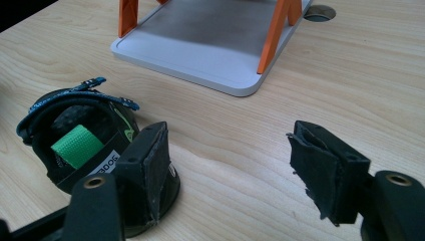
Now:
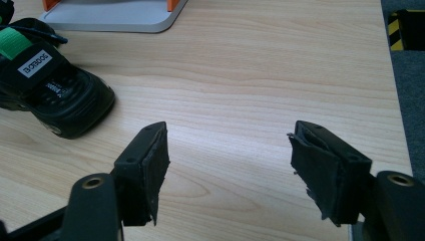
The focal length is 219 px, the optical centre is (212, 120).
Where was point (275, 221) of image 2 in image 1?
out of view
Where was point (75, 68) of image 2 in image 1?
hidden
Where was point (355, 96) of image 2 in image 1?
out of view
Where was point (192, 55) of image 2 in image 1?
[283, 147]
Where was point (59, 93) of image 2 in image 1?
hidden
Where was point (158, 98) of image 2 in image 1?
[233, 208]
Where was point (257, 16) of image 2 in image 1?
[375, 104]
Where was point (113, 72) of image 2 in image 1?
[180, 144]
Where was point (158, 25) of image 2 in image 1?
[242, 90]
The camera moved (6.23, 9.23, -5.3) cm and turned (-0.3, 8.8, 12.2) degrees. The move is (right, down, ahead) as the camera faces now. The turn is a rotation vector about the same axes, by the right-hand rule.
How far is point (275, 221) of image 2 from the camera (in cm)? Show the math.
Match in image 1: out of view, so can't triangulate
Depth by eye ≈ 15.3 cm
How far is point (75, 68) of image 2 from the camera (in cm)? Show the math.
Match in image 1: hidden, so can't triangulate
Depth by eye ≈ 23.2 cm
